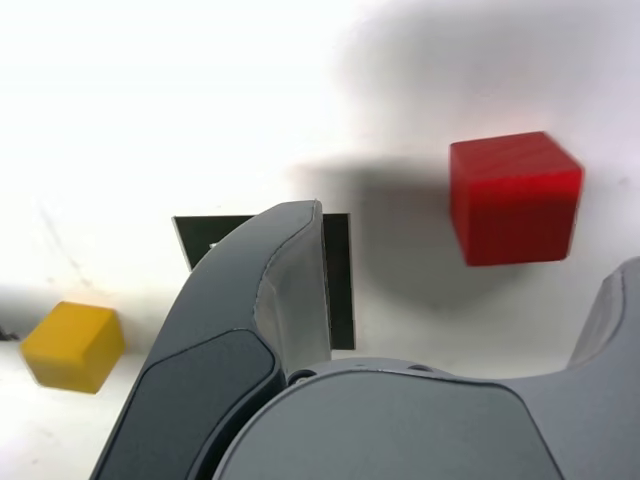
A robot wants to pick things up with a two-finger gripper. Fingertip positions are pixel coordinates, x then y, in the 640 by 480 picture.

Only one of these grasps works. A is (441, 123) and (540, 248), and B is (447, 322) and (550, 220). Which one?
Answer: A

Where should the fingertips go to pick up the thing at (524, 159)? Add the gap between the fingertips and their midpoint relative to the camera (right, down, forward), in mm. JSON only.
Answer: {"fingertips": [[450, 249], [577, 113]], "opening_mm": 78, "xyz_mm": [85, -23, 174]}

